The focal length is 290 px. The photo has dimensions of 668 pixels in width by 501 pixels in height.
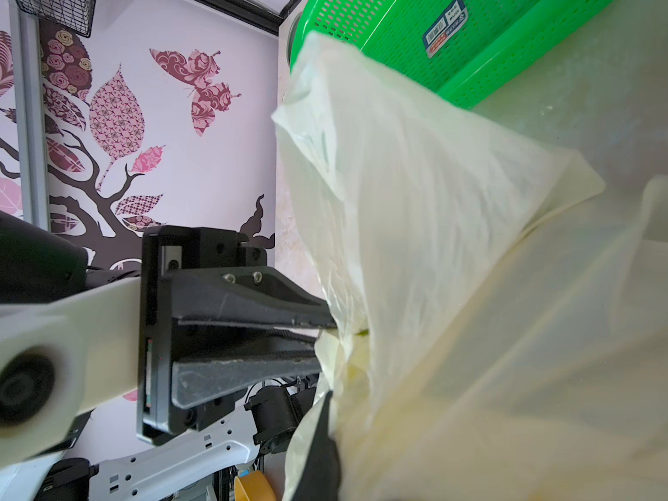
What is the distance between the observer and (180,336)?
14.2cm

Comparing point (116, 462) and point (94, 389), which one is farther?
point (116, 462)

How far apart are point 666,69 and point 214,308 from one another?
0.331m

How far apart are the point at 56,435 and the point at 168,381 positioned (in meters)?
0.046

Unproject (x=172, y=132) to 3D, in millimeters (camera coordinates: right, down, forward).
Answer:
(-351, -240, 633)

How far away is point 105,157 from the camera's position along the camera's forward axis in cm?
57.7

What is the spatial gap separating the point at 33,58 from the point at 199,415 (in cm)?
65.7

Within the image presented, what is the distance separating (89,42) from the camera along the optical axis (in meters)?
0.536

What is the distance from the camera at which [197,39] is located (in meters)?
0.634

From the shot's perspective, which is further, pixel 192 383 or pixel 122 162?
pixel 122 162

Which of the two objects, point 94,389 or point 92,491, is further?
point 92,491

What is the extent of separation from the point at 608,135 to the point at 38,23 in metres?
0.806

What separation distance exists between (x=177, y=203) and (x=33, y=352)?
25.37 inches

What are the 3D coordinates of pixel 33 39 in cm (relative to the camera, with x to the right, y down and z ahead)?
(-49.5, -32.5, 47.8)

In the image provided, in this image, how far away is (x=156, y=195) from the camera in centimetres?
63.7

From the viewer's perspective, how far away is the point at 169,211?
25.80 inches

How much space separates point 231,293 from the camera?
5.30 inches

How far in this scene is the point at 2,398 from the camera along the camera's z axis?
83mm

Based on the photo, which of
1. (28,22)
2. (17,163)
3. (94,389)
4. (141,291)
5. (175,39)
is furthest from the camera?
(175,39)

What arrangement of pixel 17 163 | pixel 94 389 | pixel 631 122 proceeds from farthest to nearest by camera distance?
pixel 17 163, pixel 631 122, pixel 94 389

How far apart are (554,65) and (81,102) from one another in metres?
0.738

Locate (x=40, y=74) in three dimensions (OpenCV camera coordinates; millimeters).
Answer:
(-496, -278, 493)

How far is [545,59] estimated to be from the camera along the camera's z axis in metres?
0.254
